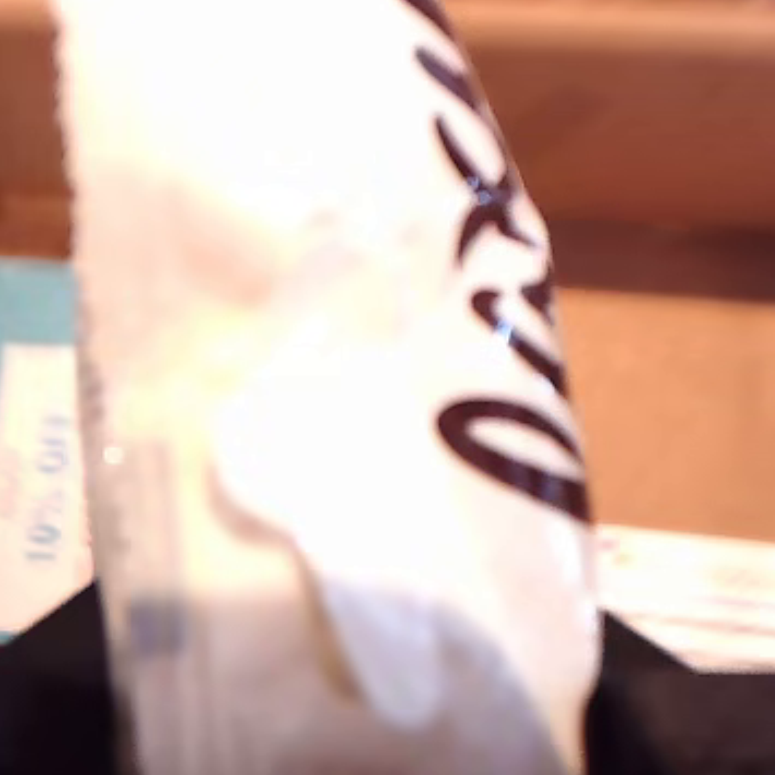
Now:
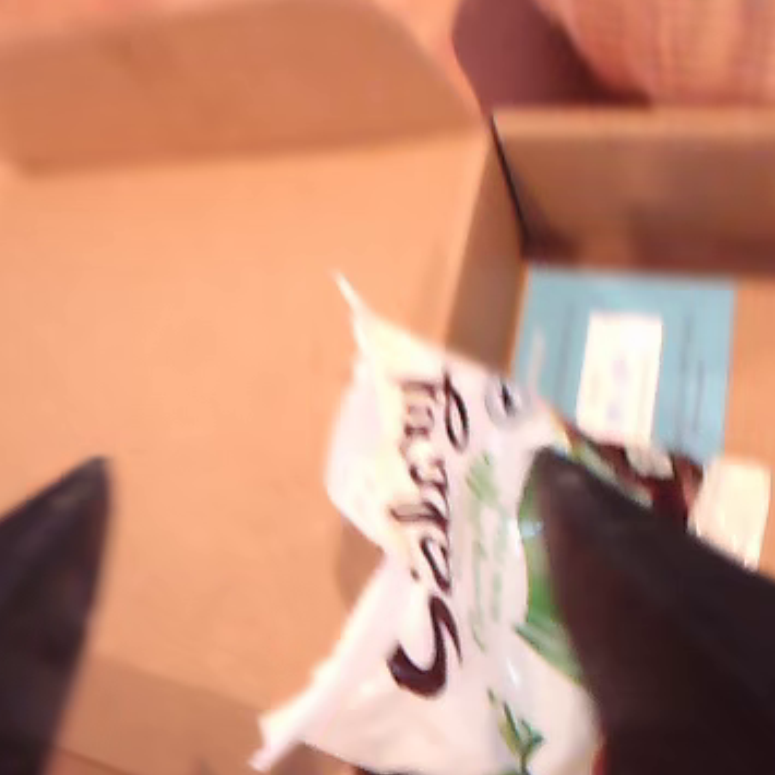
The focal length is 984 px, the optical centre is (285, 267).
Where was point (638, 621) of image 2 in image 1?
on the gripper
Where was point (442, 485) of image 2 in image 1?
out of view
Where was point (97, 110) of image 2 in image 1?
out of view
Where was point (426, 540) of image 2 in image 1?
out of view
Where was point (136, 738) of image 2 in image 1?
out of view
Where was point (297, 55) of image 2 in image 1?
out of view
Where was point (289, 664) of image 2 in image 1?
out of view
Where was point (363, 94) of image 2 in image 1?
out of view
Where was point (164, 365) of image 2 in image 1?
out of view
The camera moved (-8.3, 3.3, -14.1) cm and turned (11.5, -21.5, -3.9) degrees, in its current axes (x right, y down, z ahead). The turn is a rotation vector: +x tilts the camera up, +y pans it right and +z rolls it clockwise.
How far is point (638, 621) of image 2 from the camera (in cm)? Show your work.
Match in image 1: it moves with the camera, so can't triangulate
Depth by eye ~ 10.0 cm
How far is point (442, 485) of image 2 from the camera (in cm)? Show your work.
Match in image 1: out of view, so can't triangulate
Depth by eye ~ 20.5 cm
